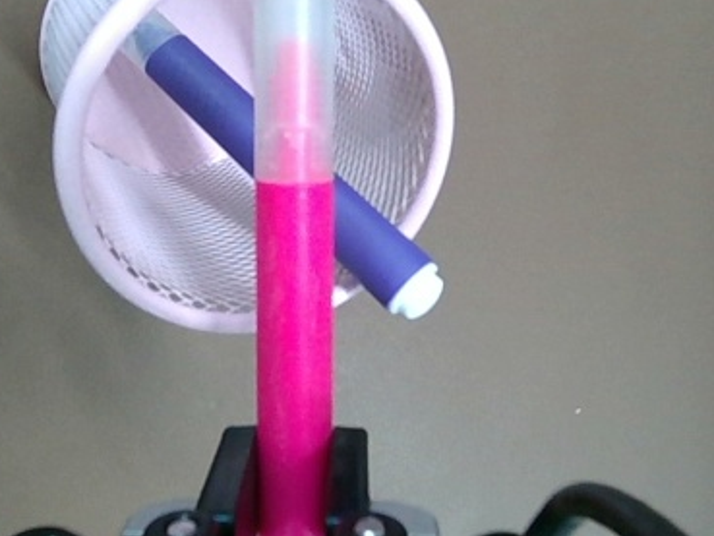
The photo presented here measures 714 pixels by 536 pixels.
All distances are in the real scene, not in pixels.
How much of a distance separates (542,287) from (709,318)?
14.2 cm

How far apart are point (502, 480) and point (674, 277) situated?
14.6cm

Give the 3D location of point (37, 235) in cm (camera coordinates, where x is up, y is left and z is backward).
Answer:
(1.1, 10.5, -24.4)

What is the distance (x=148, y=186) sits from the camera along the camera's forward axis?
23.5cm

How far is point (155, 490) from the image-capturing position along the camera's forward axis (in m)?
0.316

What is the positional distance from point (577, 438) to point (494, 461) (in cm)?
5.9

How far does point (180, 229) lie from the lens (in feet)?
0.707

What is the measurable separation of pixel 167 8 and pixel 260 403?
5.37 inches

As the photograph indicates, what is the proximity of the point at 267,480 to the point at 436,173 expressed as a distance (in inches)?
3.27

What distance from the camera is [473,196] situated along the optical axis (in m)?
0.321

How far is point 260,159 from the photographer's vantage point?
0.467 feet

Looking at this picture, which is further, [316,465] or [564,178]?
[564,178]

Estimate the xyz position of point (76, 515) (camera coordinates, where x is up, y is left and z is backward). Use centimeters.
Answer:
(-9.8, 11.1, -30.4)

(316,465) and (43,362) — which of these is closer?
(316,465)

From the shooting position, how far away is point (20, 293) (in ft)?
0.821

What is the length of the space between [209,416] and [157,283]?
151 mm

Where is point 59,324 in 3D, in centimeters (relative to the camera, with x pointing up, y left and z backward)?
(-1.9, 10.4, -26.2)

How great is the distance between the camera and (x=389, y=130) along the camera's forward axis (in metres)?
0.198

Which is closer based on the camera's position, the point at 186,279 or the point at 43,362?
the point at 186,279

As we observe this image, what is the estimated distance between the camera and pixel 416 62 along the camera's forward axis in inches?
6.87

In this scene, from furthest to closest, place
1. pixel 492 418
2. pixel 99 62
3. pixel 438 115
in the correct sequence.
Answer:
pixel 492 418 → pixel 438 115 → pixel 99 62

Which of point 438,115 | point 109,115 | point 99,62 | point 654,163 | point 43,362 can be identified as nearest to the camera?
point 99,62

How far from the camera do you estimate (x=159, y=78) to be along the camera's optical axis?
194 mm
